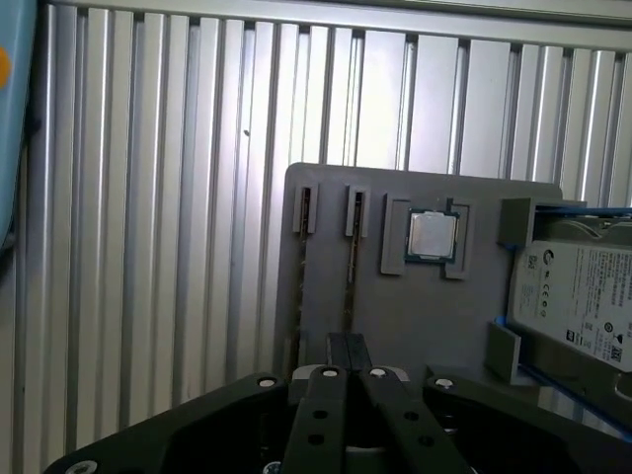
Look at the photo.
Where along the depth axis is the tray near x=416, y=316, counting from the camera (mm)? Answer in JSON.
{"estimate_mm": 290}
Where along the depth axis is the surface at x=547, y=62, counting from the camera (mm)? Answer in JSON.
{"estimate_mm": 286}
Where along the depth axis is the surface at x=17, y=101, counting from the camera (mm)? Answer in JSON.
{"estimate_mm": 253}
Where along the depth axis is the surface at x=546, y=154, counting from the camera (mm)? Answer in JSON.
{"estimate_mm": 291}
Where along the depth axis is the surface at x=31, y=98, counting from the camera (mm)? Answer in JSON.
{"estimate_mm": 281}
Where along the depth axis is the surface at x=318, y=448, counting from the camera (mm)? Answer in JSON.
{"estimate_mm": 81}
